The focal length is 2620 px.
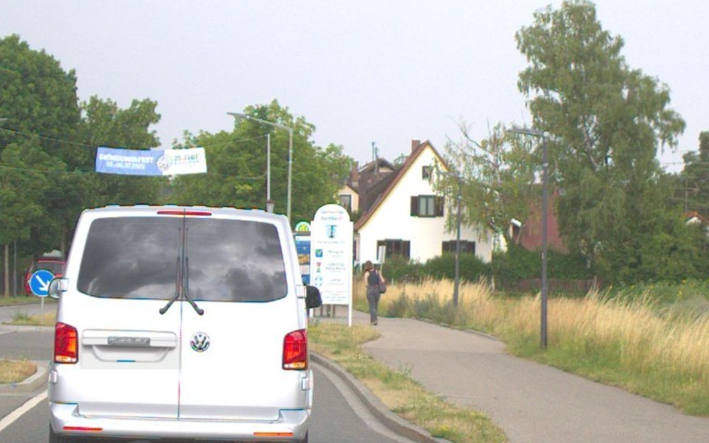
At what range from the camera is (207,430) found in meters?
17.7

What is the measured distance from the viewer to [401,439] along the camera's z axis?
24.3m

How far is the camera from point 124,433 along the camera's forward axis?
17770 millimetres

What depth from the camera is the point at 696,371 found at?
3580cm
